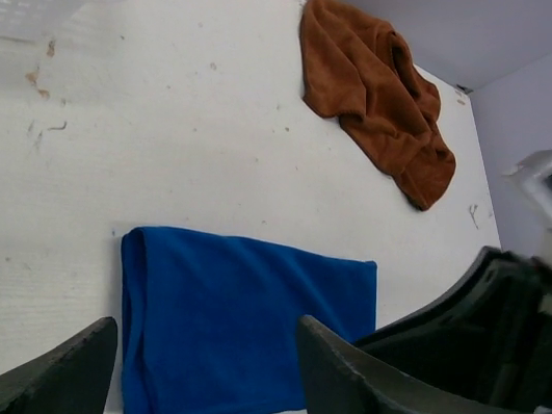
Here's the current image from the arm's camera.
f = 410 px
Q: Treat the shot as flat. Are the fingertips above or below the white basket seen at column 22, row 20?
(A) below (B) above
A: (A) below
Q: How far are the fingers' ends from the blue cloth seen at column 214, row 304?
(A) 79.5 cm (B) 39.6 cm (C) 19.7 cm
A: (C) 19.7 cm
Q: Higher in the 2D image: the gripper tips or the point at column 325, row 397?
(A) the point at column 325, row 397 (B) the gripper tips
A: (B) the gripper tips
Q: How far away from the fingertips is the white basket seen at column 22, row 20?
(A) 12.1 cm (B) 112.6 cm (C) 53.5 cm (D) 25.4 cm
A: (D) 25.4 cm
